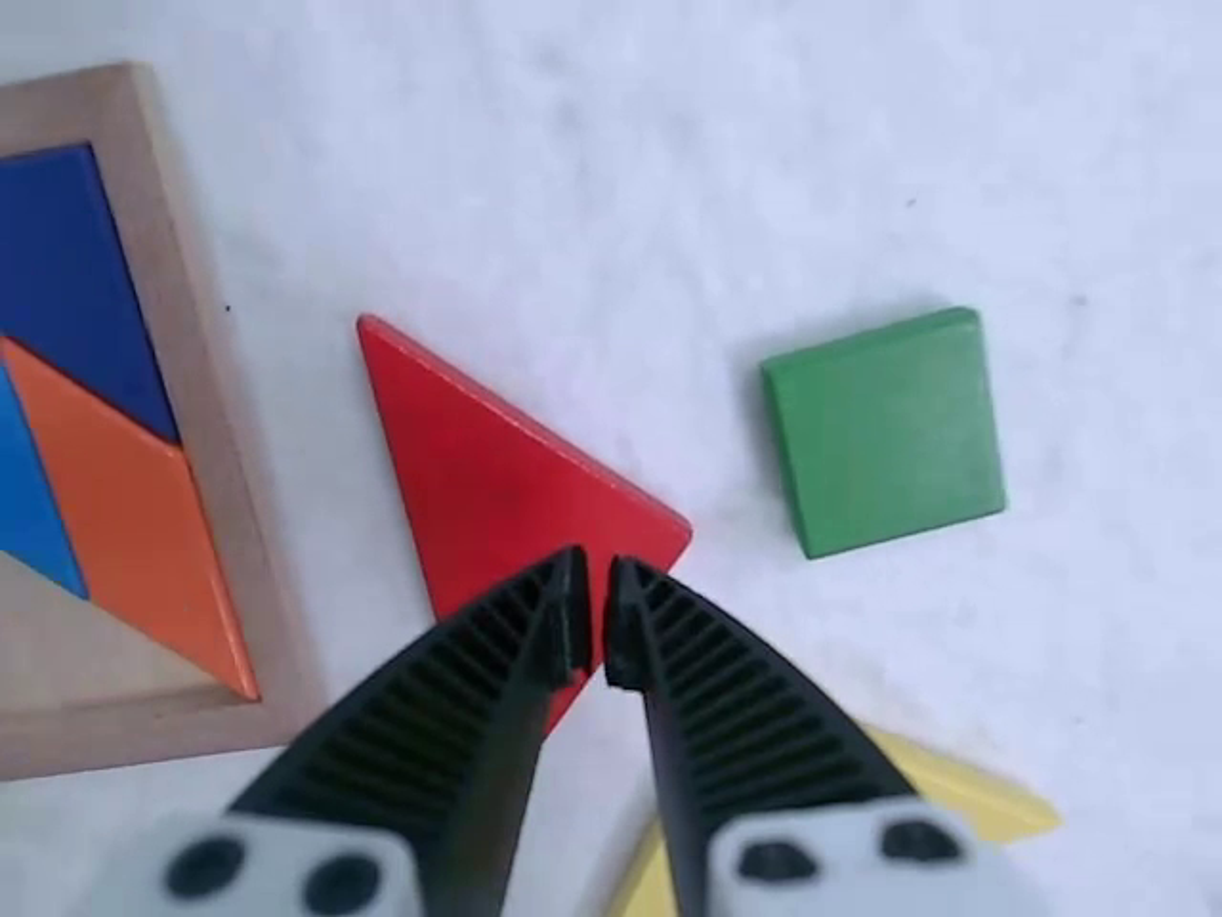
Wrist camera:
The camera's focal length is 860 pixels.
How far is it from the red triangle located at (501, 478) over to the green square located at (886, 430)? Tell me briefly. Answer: 7 centimetres or so.
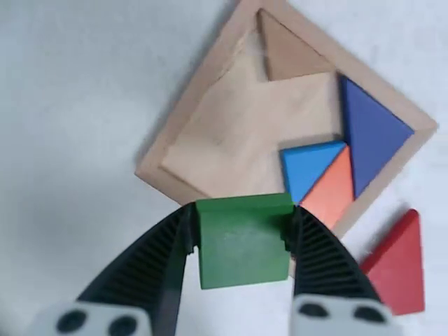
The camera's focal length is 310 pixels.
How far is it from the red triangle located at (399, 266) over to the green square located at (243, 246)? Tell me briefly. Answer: 12 centimetres or so.
